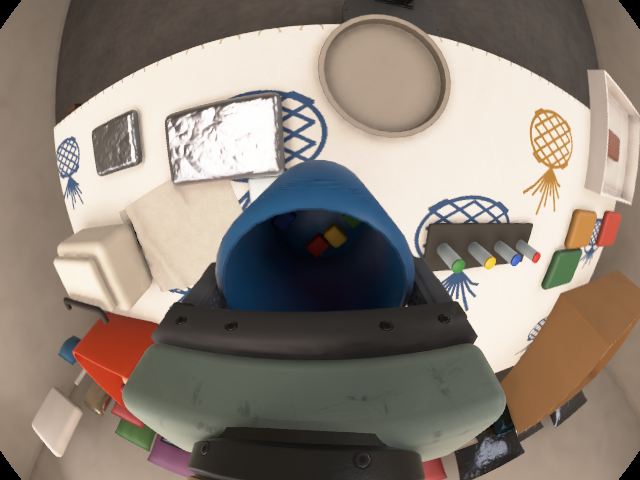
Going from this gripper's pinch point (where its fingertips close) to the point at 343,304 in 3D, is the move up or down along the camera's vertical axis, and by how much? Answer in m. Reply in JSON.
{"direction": "down", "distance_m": 0.040}

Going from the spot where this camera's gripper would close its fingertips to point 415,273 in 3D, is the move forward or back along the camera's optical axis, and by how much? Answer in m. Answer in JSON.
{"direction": "back", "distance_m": 0.048}

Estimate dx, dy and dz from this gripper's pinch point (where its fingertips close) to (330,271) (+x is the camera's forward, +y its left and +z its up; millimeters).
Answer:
(53, -12, -21)

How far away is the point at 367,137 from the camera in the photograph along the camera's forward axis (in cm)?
35.3

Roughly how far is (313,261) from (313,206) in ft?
0.496

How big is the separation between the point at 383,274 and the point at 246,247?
0.097 meters

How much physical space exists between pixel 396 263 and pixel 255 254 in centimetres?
10.4

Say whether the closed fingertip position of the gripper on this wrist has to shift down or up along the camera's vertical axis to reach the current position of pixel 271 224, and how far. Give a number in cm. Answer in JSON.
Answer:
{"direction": "up", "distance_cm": 2.5}

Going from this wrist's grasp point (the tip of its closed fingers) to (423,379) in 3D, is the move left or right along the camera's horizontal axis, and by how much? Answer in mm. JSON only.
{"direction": "right", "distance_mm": 28}

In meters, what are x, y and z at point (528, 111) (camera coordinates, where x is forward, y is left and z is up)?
(0.297, -0.453, 0.279)

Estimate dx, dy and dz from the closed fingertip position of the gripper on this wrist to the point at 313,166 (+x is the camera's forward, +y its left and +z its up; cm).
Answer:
(-0.4, 0.3, 6.1)

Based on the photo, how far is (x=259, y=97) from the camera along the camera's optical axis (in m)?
0.298

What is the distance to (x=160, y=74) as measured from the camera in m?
0.286

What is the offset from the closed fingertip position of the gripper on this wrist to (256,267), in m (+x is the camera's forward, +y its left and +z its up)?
(0.005, 0.046, -0.012)

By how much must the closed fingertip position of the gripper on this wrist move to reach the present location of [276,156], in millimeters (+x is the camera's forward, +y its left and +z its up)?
(174, 65, 138)

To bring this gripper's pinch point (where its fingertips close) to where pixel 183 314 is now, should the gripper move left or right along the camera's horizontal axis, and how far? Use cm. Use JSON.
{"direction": "left", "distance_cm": 4.9}

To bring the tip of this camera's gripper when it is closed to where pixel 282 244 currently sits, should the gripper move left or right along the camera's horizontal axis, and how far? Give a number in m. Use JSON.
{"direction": "left", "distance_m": 0.036}

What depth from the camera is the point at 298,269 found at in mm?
216

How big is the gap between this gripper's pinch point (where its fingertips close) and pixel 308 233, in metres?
0.072

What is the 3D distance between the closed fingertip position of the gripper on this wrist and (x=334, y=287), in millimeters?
45
